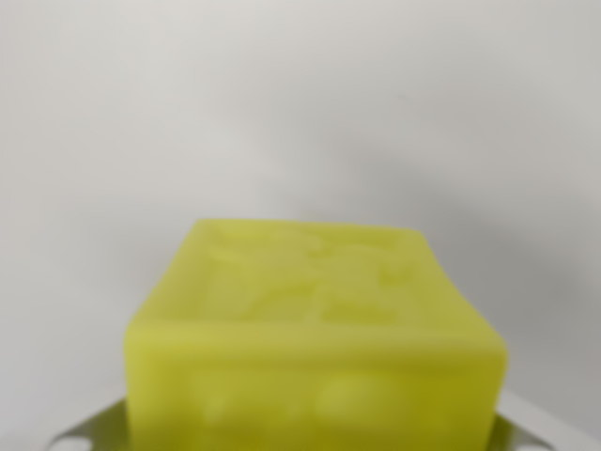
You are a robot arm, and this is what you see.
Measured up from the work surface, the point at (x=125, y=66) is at 0.0 centimetres.
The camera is 18.8 centimetres above the work surface.
